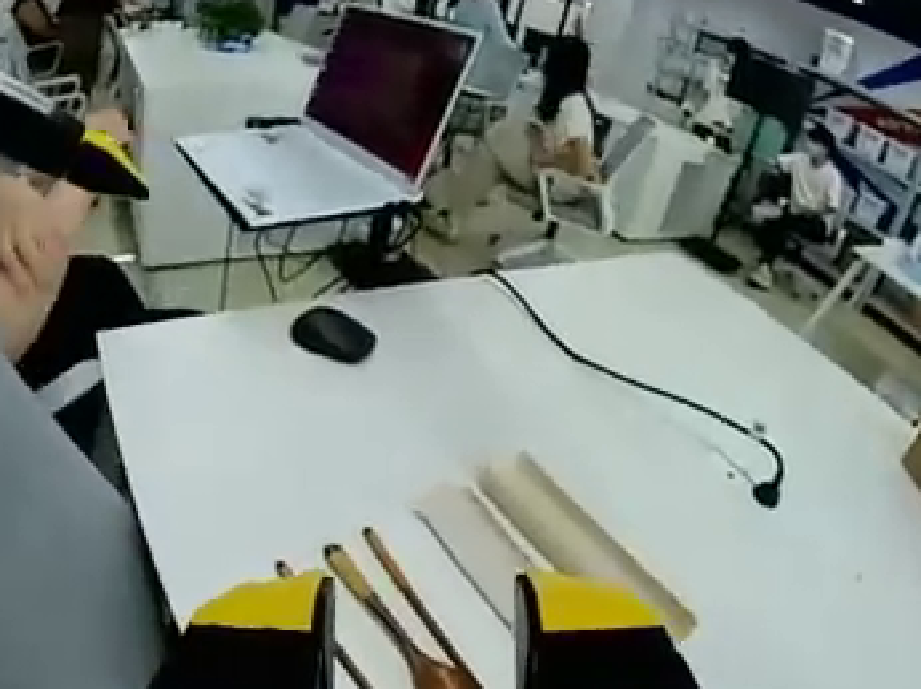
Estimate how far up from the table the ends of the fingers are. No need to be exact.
Approximately 27 centimetres.
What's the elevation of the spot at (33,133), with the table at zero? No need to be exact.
Approximately 31 centimetres.
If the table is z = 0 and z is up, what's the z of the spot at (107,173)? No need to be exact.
Approximately 29 centimetres.
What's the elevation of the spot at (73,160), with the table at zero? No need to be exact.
Approximately 29 centimetres.
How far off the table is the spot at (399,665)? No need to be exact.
Approximately 0 centimetres.
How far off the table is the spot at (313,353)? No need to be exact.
Approximately 0 centimetres.
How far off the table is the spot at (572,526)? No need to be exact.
Approximately 2 centimetres.
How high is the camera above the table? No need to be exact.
Approximately 38 centimetres.
